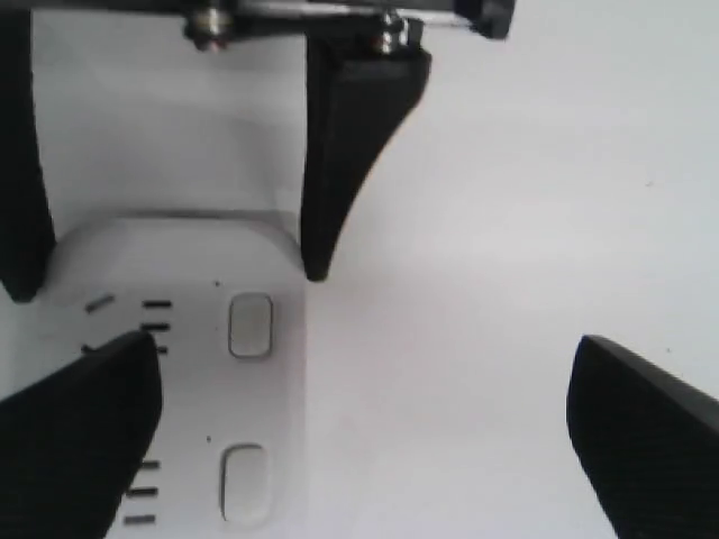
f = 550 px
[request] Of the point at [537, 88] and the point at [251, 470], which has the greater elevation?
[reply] point at [251, 470]
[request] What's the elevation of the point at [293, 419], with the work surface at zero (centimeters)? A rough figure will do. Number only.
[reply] 3
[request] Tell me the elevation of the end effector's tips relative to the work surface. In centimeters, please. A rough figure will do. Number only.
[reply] 7
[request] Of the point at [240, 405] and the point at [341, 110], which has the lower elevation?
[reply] point at [240, 405]
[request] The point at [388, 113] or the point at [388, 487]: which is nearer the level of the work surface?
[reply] point at [388, 487]
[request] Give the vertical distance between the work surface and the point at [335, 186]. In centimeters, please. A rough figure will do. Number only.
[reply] 5
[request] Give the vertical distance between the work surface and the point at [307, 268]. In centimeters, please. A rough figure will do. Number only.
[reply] 3
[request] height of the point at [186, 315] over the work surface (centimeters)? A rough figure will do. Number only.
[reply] 3
